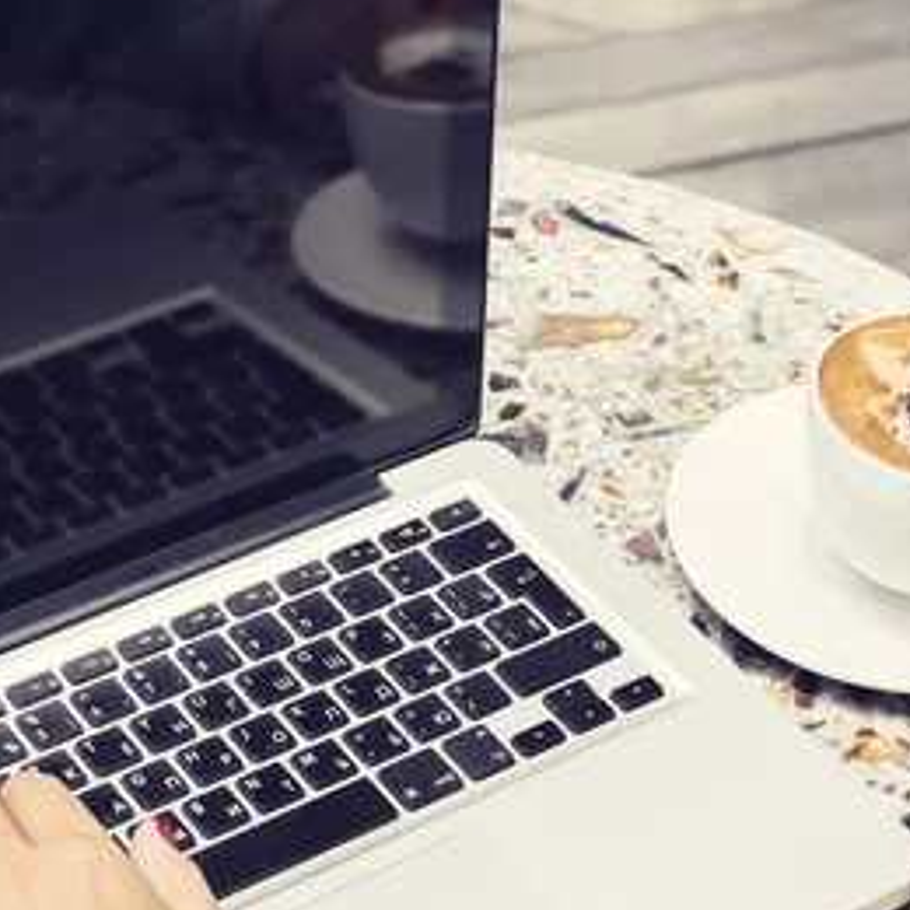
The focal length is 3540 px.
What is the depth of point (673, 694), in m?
1.114
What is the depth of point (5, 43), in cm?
100.8
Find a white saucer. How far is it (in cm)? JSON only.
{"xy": [817, 586], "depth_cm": 116.5}
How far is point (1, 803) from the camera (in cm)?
106.9
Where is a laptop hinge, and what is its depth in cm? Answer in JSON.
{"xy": [54, 614], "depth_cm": 113.1}
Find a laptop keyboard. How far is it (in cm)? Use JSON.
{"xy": [229, 726], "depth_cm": 109.4}
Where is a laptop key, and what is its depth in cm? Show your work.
Location: (295, 838)
Opposite edges: (204, 876), (390, 799)
Span in the image = √((390 − 204)² + (876 − 799)²) = 201 px
Actual span ≈ 6.1 cm
Distance = focal length × actual span ÷ span in the image = 3540 × 6.1 ÷ 201 = 107.4 cm
